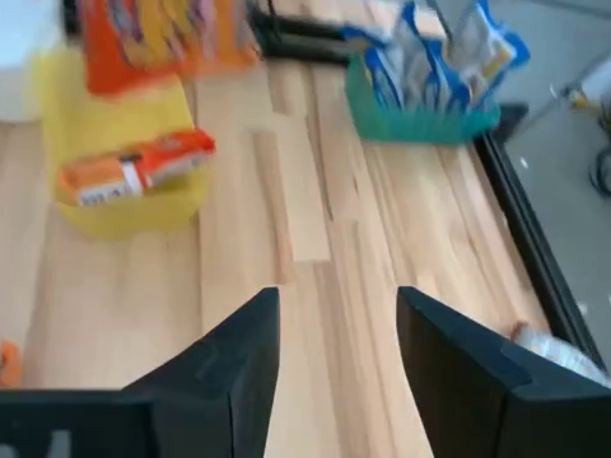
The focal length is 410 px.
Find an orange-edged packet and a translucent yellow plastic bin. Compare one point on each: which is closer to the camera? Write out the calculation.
Orange-edged packet: pixel (101, 178), depth ~ 28.6 cm
Translucent yellow plastic bin: pixel (93, 126), depth ~ 44.0 cm
Compare the depths: 28.6 < 44.0
Closer: orange-edged packet
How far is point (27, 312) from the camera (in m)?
0.338
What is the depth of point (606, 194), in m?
1.925
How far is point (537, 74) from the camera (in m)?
2.321
